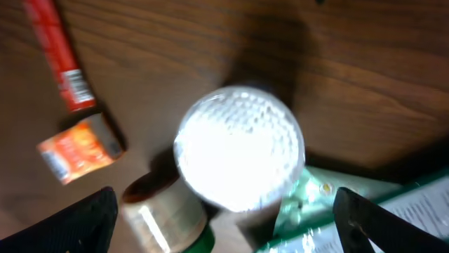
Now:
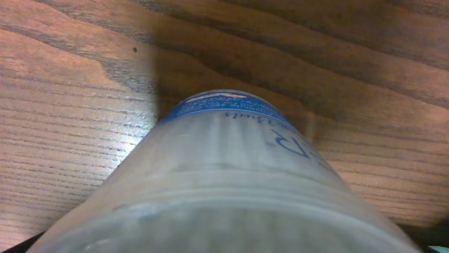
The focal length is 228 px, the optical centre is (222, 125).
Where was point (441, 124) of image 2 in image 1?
[376, 101]
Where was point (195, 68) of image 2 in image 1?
[238, 70]
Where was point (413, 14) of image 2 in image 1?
[350, 42]
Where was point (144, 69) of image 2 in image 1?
[214, 71]
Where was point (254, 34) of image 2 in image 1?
[268, 54]
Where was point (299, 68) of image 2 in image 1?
[291, 70]
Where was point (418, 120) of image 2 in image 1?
[361, 99]
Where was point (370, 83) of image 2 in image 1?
[330, 78]
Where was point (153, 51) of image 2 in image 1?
[219, 62]
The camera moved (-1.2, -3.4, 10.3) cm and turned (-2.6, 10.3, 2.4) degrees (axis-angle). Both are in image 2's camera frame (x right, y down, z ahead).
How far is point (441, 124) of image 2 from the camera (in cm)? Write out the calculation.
Match in image 1: (376, 101)
Lens distortion: small
With the camera's turn undone = (376, 101) rotated by (2.6, -10.3, -2.4) degrees = (322, 88)
Parallax in x = 322 − 441 = -119 px
Pixels from centre = 322 − 222 = 100 px
Depth = (focal length × move right − pixels from centre × move ahead) / parallax = (228 × (-1.2) − 100 × 10.3) / (-119) = (-273.6 − 1030) / (-119) = -1303.6 / (-119) = 11.0 cm
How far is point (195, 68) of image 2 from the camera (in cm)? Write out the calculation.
Match in image 1: (238, 70)
Lens distortion: small
With the camera's turn undone = (238, 70) rotated by (2.6, -10.3, -2.4) degrees = (194, 59)
Parallax in y = 59 − 68 = -9 px, too small to triangulate
Estimated depth ≈ 10.2 cm
